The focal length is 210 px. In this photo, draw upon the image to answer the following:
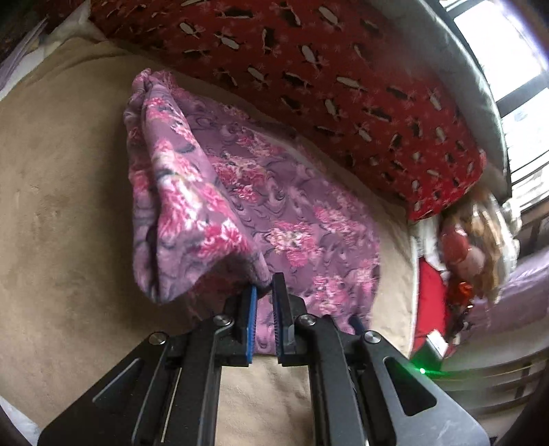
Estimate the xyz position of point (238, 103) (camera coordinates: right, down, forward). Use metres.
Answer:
(-0.051, -0.204, 0.306)

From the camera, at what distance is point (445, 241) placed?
55.0 centimetres

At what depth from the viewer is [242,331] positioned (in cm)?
7.2

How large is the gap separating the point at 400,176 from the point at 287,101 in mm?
297

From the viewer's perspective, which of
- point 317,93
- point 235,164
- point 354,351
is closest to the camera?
point 354,351

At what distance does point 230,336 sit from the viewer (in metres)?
0.071

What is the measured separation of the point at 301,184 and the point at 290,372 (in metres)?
0.215

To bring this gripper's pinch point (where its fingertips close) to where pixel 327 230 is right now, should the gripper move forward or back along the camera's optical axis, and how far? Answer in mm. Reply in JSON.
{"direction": "forward", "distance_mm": 112}

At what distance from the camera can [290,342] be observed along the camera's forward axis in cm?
6.9

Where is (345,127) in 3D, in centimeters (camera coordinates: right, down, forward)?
(14.3, -18.5, 34.8)

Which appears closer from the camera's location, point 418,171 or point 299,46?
point 299,46

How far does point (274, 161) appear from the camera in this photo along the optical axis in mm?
238

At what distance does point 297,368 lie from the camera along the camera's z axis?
0.622 feet

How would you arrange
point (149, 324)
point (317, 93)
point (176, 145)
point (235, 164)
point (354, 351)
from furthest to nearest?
point (317, 93) > point (235, 164) > point (149, 324) > point (176, 145) > point (354, 351)

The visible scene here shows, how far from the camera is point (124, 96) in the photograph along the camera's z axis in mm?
198

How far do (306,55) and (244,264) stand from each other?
0.319m

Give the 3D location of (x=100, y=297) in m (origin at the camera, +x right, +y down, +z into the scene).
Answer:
(-0.145, 0.062, 0.131)

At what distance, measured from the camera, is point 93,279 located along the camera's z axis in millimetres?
132

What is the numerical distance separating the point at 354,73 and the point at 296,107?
0.125 m

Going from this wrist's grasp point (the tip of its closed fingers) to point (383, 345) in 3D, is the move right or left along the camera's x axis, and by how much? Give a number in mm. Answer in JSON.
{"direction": "right", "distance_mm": 40}

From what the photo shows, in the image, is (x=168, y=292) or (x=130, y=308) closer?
(x=168, y=292)

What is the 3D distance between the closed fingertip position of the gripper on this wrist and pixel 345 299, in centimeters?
14.5

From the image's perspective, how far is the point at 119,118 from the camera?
0.613ft

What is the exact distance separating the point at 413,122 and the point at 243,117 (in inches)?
11.90

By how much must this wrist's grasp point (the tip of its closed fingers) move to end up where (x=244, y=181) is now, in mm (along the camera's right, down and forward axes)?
(-25, -80, 79)

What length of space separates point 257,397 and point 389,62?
463mm
